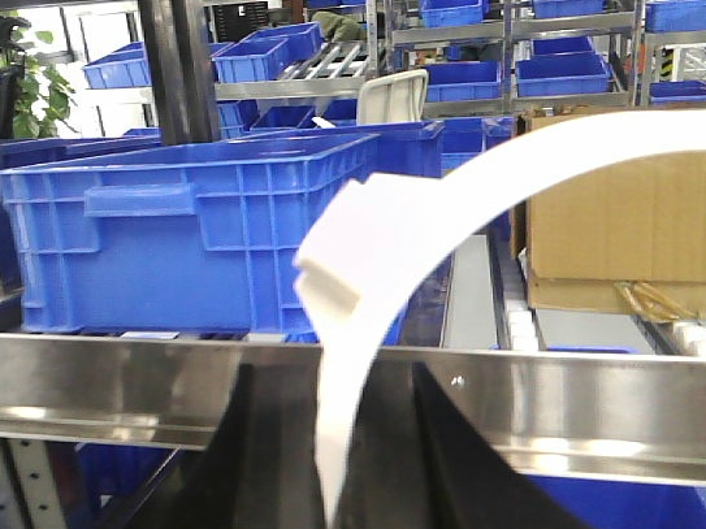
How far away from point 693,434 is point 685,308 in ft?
0.67

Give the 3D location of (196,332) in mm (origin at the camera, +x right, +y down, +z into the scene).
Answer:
(-153, 67, 624)

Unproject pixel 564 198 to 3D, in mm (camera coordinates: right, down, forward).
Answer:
(214, -67, 657)

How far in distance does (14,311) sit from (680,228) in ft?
2.18

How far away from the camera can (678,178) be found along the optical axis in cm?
61.5

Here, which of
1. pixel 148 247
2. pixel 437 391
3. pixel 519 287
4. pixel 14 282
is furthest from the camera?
pixel 519 287

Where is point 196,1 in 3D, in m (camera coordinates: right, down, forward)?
(-0.278, -0.468, 1.114)

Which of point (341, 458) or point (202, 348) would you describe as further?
point (202, 348)

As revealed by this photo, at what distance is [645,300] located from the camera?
657 mm

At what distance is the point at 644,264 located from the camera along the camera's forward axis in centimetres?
64.8

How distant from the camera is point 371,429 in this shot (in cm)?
9.7

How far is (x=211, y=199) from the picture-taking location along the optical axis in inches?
22.08

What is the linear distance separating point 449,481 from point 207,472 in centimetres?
3.2

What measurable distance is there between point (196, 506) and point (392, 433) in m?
0.03

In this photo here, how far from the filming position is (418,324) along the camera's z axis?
66.9 cm

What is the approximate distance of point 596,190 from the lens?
25.24 inches

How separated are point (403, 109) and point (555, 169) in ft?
10.14

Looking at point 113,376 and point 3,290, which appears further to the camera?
point 3,290

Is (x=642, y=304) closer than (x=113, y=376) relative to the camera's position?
No

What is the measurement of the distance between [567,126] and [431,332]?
0.56 metres

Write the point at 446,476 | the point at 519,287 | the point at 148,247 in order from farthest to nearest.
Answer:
the point at 519,287 → the point at 148,247 → the point at 446,476

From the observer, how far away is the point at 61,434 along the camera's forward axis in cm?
58.5

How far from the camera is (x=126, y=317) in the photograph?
62.5 centimetres
